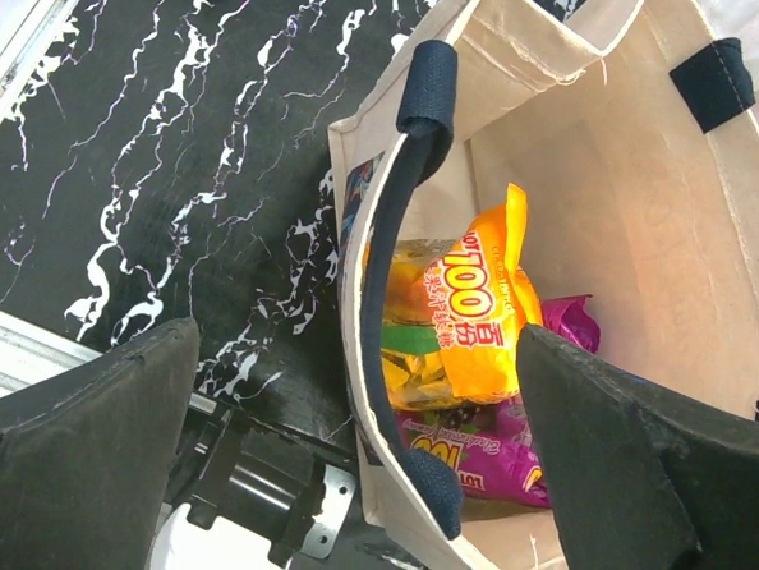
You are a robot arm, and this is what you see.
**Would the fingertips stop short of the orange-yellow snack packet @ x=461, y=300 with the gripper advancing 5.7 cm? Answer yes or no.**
yes

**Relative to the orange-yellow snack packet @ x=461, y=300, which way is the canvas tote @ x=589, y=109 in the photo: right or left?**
right

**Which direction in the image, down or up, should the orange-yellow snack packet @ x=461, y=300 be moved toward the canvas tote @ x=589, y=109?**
up

